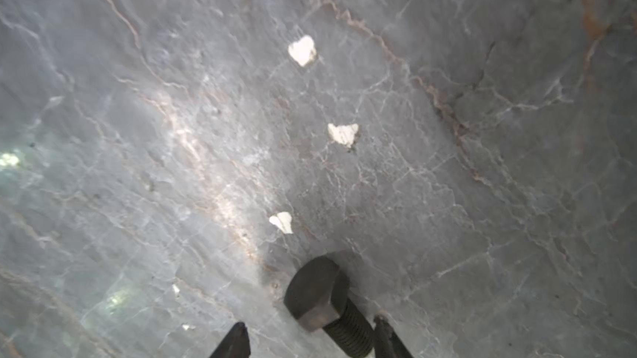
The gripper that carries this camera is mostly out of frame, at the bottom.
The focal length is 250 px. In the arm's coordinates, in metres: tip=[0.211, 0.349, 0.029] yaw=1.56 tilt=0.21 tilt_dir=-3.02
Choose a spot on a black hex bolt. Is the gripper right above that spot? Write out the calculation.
Black hex bolt: at (333, 316)
Where the gripper would land: (316, 339)
Error right in the picture ~ 0.006 m
Error up in the picture ~ 0.013 m
Picture right, in the arm's axes = (cos(yaw), sin(yaw)) = (cos(1.56), sin(1.56)) = (0.011, 1.000)
Picture up, in the arm's axes = (-sin(yaw), cos(yaw)) = (-1.000, 0.011)
Move = error right * picture right + error up * picture up = 0.006 * (0.011, 1.000) + 0.013 * (-1.000, 0.011) = (-0.013, 0.006) m
New position = tip + move = (0.211, 0.349) + (-0.013, 0.006) = (0.198, 0.355) m
Distance to move = sqrt((-0.013)**2 + 0.006**2) = 0.014 m
Lined up (within 0.02 m)? 0.014 < 0.02, so yes
